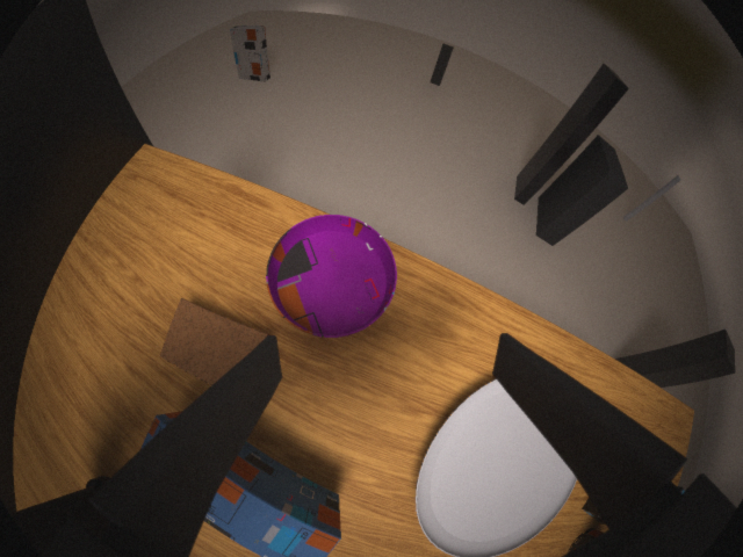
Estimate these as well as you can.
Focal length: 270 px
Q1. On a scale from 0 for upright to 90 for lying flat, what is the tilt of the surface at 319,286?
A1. About 90°

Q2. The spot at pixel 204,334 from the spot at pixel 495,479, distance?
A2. About 12.4 inches

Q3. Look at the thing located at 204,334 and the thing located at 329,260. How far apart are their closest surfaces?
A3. About 0.8 inches

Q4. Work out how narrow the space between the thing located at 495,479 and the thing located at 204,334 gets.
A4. About 6.3 inches

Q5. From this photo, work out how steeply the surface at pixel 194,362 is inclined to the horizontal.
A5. About 0°

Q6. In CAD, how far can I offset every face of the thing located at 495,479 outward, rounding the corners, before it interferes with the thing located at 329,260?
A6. About 4.3 inches

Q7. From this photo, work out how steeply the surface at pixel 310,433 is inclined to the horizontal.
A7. About 0°

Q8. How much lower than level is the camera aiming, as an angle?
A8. About 69°

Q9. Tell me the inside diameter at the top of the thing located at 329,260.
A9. About 4.4 inches

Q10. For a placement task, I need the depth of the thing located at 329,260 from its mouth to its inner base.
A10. About 0.9 inches

